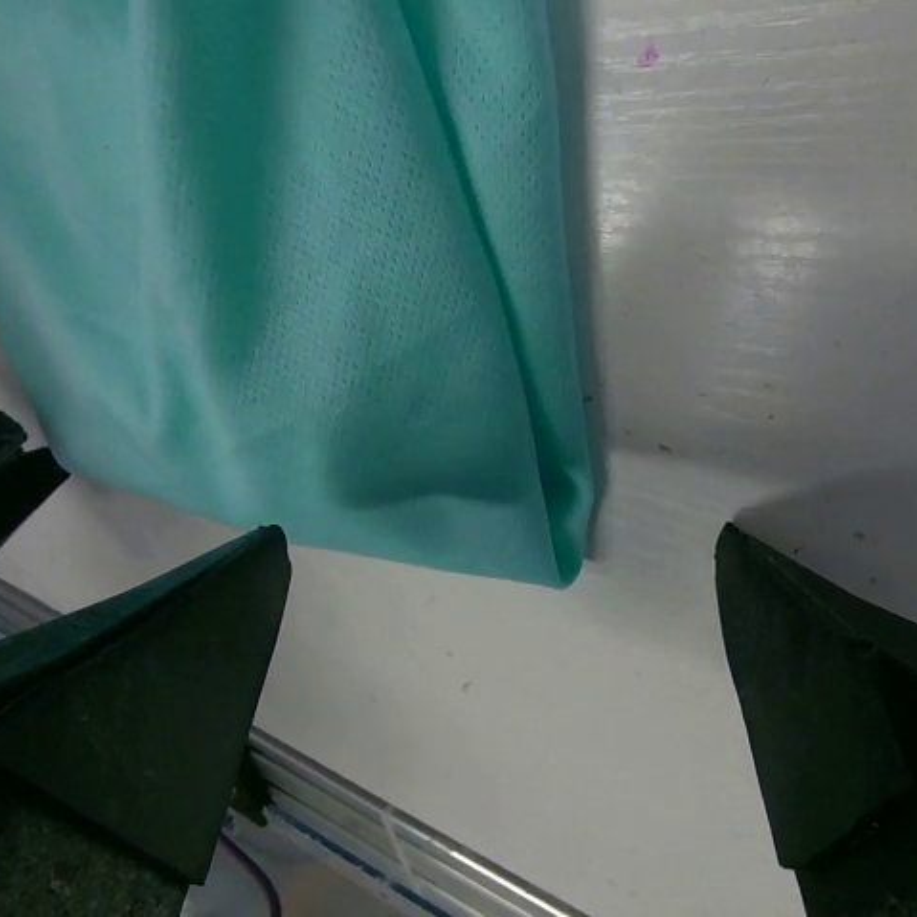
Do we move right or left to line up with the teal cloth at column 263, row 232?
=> left
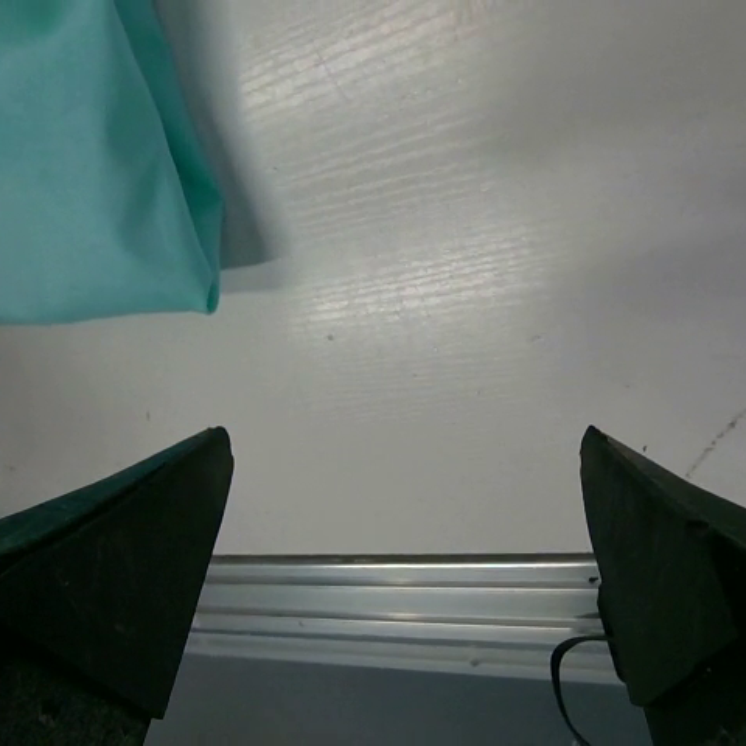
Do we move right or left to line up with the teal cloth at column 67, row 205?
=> left
